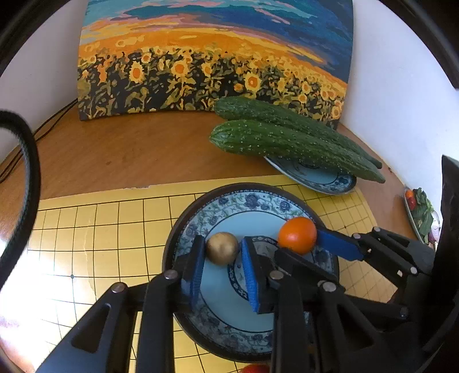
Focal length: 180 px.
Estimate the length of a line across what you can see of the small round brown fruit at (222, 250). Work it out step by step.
Real size ≈ 2.4 cm
Edge pixels: (222, 231), (222, 266)
Apparent size = 266 − 231 = 35 px
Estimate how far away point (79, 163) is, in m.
0.158
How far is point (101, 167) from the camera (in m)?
0.162
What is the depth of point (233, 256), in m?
0.114
